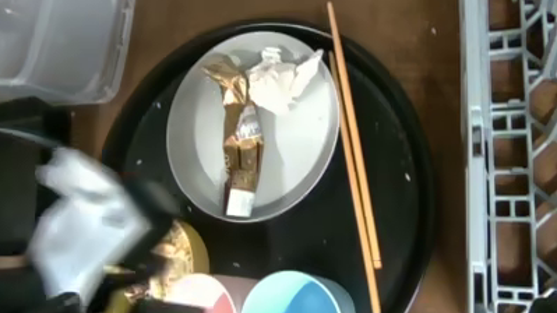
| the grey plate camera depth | 43.6 centimetres |
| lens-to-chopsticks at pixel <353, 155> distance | 40.1 centimetres |
